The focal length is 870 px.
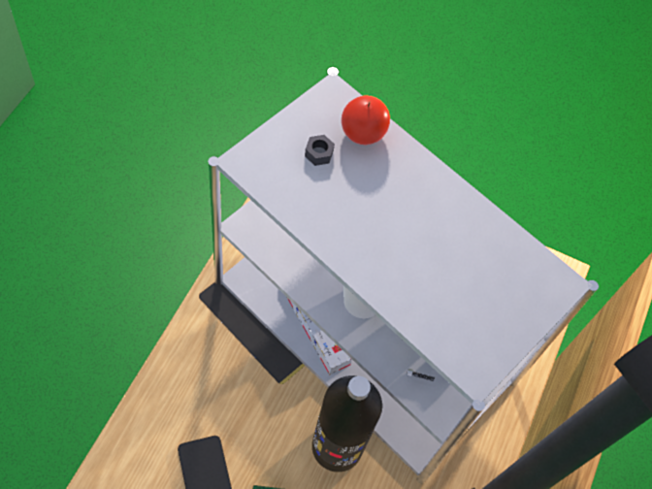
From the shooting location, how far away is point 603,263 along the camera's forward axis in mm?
2662

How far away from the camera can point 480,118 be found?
2.88 metres

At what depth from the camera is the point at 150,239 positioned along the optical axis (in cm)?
256.5

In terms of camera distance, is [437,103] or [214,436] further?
[437,103]

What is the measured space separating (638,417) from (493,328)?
0.27 meters

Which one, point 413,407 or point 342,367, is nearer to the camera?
point 413,407

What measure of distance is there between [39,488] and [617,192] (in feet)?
6.33

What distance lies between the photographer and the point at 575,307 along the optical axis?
127.0 centimetres

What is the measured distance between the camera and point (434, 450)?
1.49 m

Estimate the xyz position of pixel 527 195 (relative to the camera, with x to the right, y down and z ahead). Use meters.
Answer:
(0.633, -0.154, 2.756)

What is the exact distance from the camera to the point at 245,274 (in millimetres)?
1614

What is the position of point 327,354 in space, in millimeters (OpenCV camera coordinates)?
(2, 192, 1516)

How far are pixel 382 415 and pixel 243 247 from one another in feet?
1.26

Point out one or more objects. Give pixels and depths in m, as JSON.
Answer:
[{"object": "bottle", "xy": [345, 422], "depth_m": 1.255}, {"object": "nut", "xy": [322, 144], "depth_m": 1.283}]

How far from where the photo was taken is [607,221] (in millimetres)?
2736

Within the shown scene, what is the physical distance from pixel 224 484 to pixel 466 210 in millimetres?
605

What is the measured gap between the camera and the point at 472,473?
148.7 centimetres
